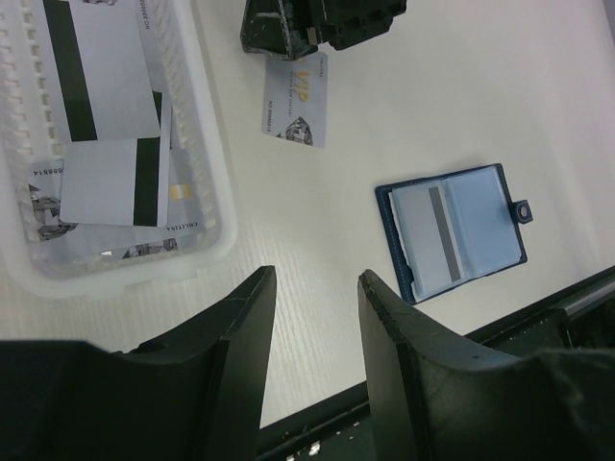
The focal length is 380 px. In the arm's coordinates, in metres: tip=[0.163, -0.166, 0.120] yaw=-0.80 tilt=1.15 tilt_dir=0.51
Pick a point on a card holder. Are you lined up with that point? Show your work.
Card holder: pixel (452, 225)
Going straight down, the gripper lands at: (232, 292)
Error right in the picture ≈ 0.195 m
Error up in the picture ≈ 0.063 m
Picture right, in the arm's axes = (cos(yaw), sin(yaw)) = (cos(-0.80), sin(-0.80)) = (0.697, -0.717)
Picture up, in the arm's axes = (-sin(yaw), cos(yaw)) = (0.717, 0.697)
Move = error right × picture right + error up × picture up = 0.195 × (0.697, -0.717) + 0.063 × (0.717, 0.697) = (0.181, -0.096) m
New position = tip + move = (0.163, -0.166) + (0.181, -0.096) = (0.344, -0.262) m
Length of the move = √(0.181² + (-0.096)²) = 0.205 m
Lined up (within 0.02 m)? 0.205 ≥ 0.02, so no
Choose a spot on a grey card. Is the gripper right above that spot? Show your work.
Grey card: pixel (295, 85)
Going straight down, the gripper lands at: (232, 292)
Error right in the picture ≈ 0.040 m
Error up in the picture ≈ 0.159 m
Picture right, in the arm's axes = (cos(yaw), sin(yaw)) = (cos(-0.80), sin(-0.80)) = (0.697, -0.717)
Picture up, in the arm's axes = (-sin(yaw), cos(yaw)) = (0.717, 0.697)
Move = error right × picture right + error up × picture up = 0.040 × (0.697, -0.717) + 0.159 × (0.717, 0.697) = (0.142, 0.082) m
New position = tip + move = (0.163, -0.166) + (0.142, 0.082) = (0.305, -0.084) m
Length of the move = √(0.142² + 0.082²) = 0.164 m
Lined up (within 0.02 m)? 0.164 ≥ 0.02, so no
